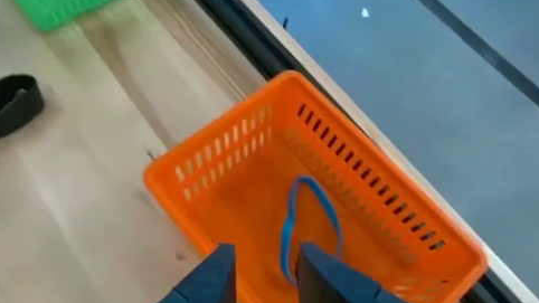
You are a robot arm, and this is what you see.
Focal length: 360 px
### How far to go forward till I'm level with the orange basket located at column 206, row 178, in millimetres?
Approximately 126 millimetres.

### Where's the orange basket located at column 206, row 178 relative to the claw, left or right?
Left.

